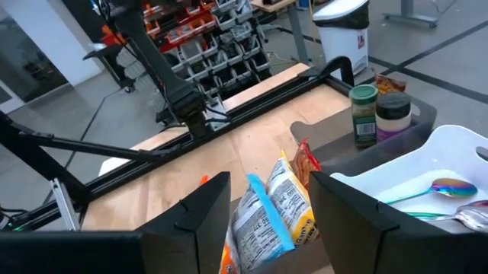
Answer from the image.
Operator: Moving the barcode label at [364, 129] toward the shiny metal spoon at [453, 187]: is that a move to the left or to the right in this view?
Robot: Right.
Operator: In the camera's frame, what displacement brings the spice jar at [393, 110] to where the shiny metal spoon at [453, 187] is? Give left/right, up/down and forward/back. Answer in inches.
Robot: 2.6 in to the right; 4.2 in down; 0.9 in back.
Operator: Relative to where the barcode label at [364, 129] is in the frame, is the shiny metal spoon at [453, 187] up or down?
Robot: Down.
